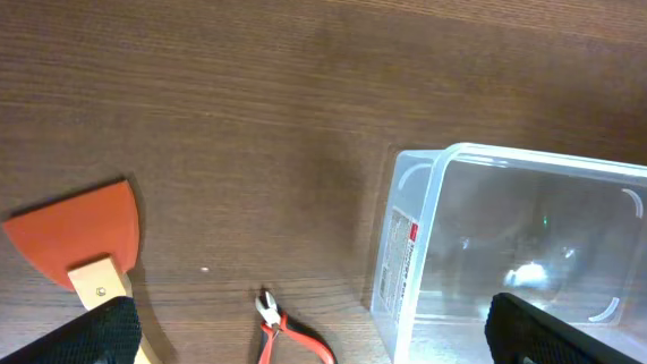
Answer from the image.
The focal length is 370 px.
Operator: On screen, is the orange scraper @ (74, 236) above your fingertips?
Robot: yes
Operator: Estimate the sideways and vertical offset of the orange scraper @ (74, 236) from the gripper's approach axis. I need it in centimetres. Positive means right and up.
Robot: [-19.2, -9.3]
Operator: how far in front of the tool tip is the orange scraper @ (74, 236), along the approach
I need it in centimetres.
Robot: 17.2
